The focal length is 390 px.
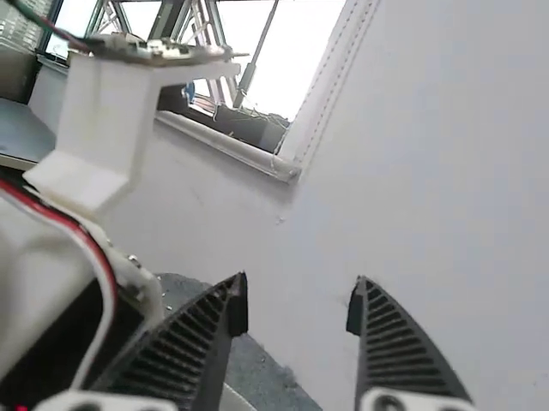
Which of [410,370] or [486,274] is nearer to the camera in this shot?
[410,370]

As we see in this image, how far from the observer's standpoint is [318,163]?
1.812ft

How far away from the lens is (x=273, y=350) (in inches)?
21.70

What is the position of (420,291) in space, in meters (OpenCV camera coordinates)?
(0.154, 0.096, 0.433)

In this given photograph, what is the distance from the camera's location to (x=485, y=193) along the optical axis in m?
0.410

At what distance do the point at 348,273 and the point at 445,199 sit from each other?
0.148 metres

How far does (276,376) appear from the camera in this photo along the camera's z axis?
1.684 feet

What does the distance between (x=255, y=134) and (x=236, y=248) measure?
193 mm

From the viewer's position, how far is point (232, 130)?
0.686 meters

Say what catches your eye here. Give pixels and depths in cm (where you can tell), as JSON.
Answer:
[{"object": "plain white wall", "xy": [445, 171], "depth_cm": 44.1}, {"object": "window", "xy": [257, 51]}]

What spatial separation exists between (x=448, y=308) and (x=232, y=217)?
35.8 centimetres

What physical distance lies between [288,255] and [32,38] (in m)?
1.837

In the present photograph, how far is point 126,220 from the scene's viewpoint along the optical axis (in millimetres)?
852

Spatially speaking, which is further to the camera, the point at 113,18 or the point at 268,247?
the point at 113,18

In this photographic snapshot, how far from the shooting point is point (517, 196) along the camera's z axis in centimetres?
39.1

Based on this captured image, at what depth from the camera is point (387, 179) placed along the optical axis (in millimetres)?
483

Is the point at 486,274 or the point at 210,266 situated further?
the point at 210,266

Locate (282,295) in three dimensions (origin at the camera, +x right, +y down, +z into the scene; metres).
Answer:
(0.000, 0.129, 0.553)
